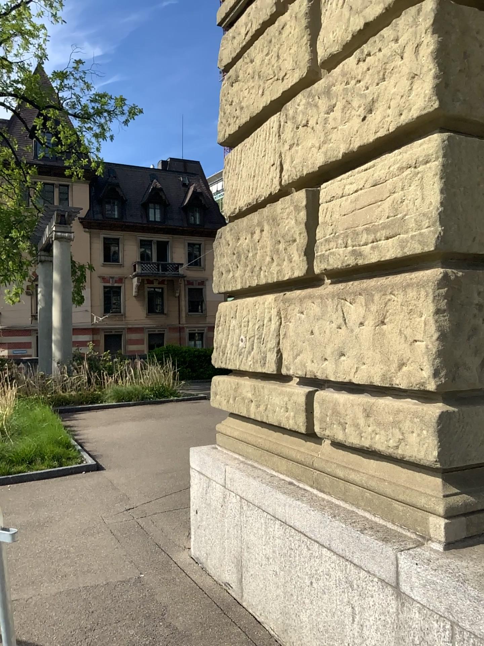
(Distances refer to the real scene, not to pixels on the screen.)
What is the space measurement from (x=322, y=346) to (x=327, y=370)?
123mm

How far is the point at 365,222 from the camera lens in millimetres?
2309

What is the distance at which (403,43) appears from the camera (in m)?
2.10

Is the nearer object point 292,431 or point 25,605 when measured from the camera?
point 292,431

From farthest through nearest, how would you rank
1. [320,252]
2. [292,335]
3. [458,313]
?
[292,335] → [320,252] → [458,313]

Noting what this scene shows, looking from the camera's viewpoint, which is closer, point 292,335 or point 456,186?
point 456,186

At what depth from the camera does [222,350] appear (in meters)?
3.50

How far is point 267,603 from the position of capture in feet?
8.91

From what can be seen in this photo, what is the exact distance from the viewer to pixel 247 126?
3.44m

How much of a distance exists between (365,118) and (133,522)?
353 cm

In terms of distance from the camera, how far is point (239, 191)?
3424 mm

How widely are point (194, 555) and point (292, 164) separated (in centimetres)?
256

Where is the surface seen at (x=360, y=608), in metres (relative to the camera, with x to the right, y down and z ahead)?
(0.46, 1.11, 2.05)

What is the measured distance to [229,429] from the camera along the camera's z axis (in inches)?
136

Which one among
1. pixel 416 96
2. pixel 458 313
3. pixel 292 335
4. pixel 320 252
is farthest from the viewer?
pixel 292 335

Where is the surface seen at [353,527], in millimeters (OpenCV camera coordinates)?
(458, 865, 2205)

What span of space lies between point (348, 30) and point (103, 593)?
330 cm

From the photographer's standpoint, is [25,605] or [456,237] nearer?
[456,237]

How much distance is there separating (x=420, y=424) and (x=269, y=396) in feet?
3.65

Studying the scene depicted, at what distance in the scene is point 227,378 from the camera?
347 cm

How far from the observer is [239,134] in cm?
356

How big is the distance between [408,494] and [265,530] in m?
0.94

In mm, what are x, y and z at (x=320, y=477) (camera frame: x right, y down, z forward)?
(377, 767, 2568)
